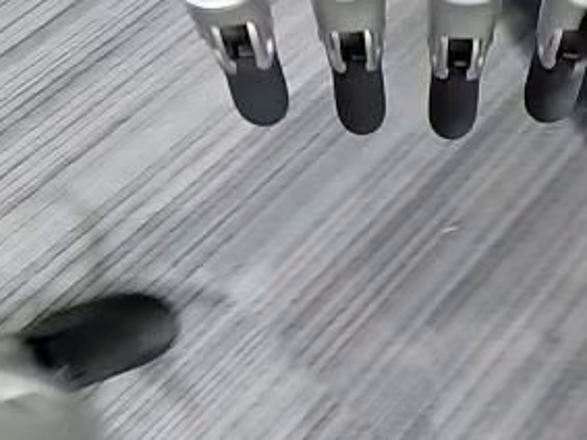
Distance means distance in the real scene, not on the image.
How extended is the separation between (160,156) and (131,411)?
22.6cm

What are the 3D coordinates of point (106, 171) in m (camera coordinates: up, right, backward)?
(0.041, -0.155, -0.623)

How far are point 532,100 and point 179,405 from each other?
527 millimetres

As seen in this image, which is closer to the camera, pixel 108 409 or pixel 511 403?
pixel 108 409

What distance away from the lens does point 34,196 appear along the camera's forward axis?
61.0cm

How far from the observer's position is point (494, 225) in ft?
2.287

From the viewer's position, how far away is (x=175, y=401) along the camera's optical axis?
0.608 m

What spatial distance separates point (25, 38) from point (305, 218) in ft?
0.895

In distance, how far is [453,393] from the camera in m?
0.661

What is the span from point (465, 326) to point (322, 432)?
0.186 metres

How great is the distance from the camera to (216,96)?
65.0 cm

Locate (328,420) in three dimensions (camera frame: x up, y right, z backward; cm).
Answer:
(-19.5, 3.3, -63.1)

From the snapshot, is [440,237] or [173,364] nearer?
[173,364]

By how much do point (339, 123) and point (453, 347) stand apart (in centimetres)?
26.3

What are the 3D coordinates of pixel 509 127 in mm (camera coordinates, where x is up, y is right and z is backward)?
(108, 243, -715)

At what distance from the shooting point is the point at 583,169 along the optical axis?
732 millimetres

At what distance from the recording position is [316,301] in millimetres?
645

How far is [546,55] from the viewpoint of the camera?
11.9cm

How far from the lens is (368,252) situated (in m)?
0.661

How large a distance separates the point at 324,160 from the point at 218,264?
14.5 centimetres
